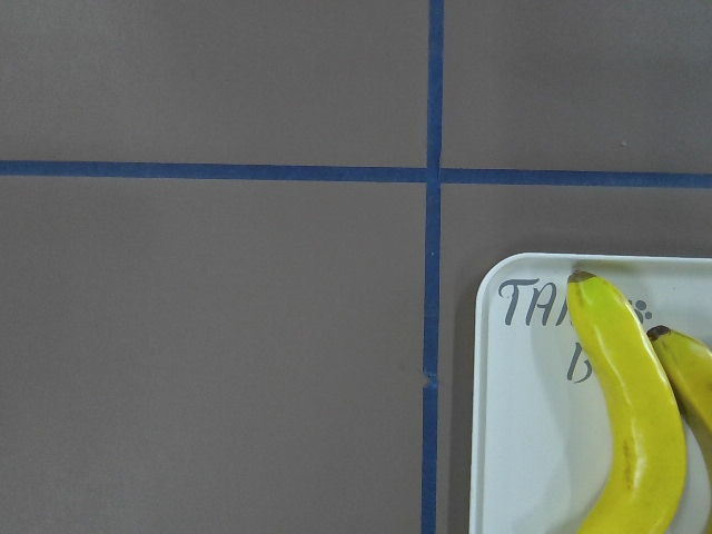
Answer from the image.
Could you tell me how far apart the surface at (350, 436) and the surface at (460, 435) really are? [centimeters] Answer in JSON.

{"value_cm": 7.3}

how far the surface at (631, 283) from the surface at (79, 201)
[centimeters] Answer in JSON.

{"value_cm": 37.1}

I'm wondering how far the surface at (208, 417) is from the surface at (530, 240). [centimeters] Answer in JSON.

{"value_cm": 24.4}

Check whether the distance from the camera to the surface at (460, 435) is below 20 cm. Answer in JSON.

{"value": false}

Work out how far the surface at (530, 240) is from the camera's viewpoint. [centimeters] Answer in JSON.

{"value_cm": 34.6}

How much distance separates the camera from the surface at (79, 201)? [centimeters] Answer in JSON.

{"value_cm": 34.1}

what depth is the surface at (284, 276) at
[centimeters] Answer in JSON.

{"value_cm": 34.3}

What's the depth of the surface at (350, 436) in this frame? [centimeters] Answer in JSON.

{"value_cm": 34.5}

